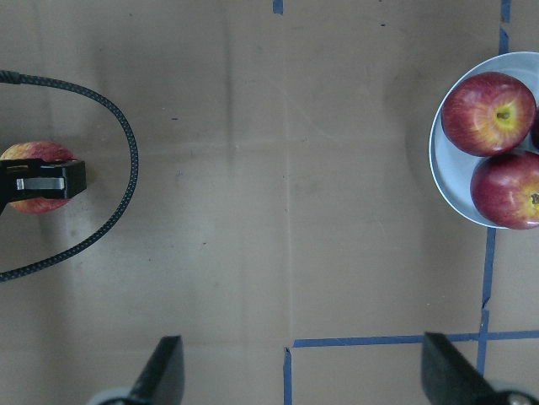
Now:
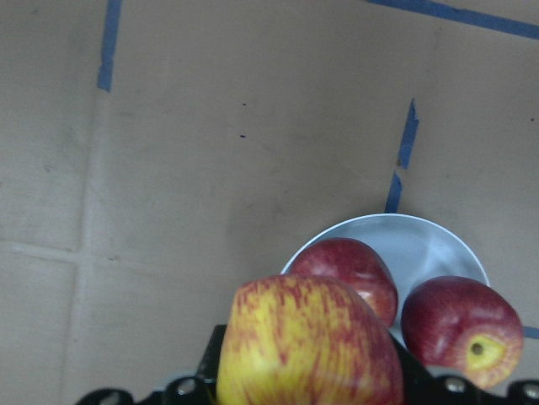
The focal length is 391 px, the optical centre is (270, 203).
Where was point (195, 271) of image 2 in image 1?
[364, 137]
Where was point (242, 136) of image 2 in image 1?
[382, 25]
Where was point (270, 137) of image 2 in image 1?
[404, 21]
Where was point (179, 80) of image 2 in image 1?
out of view
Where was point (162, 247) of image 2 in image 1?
[338, 123]
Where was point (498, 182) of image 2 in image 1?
out of view
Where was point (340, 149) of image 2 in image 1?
[457, 18]
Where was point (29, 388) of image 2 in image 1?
[256, 255]
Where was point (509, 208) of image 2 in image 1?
out of view
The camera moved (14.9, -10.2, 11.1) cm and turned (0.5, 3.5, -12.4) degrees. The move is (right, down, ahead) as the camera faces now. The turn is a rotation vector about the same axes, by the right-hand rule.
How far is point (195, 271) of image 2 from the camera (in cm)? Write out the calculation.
Same point in image 1: (364, 137)
Lens distortion: small
Corrected for the turn = (364, 137) rotated by (-0.5, -3.5, 12.4) degrees = (351, 160)
Parallax in x = 351 − 195 = 156 px
Pixels from centre = 351 − 270 = 81 px
Depth = (focal length × move right − pixels from centre × move ahead) / parallax = (391 × 14.9 − 81 × 11.1) / 156 = (5825.9 − 899.1) / 156 = 4926.8 / 156 = 31.6 cm
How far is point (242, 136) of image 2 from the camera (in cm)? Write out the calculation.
Same point in image 1: (382, 25)
Lens distortion: small
Corrected for the turn = (382, 25) rotated by (-0.5, -3.5, 12.4) degrees = (391, 57)
Parallax in x = 391 − 242 = 149 px
Pixels from centre = 391 − 270 = 121 px
Depth = (focal length × move right − pixels from centre × move ahead) / parallax = (391 × 14.9 − 121 × 11.1) / 149 = (5825.9 − 1343.1) / 149 = 4482.8 / 149 = 30.1 cm
